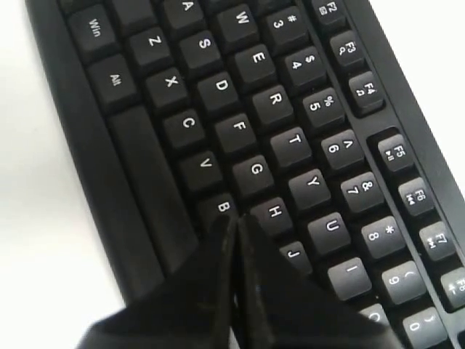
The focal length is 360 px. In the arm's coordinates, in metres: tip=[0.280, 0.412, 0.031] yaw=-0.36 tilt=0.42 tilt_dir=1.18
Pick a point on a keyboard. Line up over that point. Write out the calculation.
Keyboard: at (273, 110)
Spot straight below the gripper: (233, 247)
Offset right in the image ≈ 0.016 m
Offset up in the image ≈ 0.056 m
Image right, in the arm's axes = (cos(yaw), sin(yaw)) = (cos(-0.36), sin(-0.36)) = (0.936, -0.352)
Image up, in the arm's axes = (-sin(yaw), cos(yaw)) = (0.352, 0.936)
Move = offset right · image right + offset up · image up = 0.016 · (0.936, -0.352) + 0.056 · (0.352, 0.936) = (0.035, 0.047) m
New position = tip + move = (0.280, 0.412) + (0.035, 0.047) = (0.315, 0.459) m
Length of the move = √(0.035² + 0.047²) = 0.059 m
Lined up before moving (within 0.02 m)? 0.059 ≥ 0.02, so no
